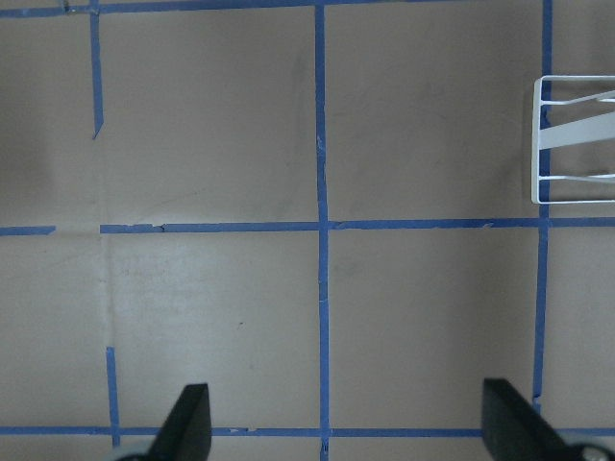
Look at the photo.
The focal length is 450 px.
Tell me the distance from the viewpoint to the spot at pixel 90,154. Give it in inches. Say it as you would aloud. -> Nineteen inches
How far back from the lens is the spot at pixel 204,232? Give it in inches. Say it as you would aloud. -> Twenty inches
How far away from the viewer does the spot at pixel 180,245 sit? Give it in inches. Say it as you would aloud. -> Twenty inches
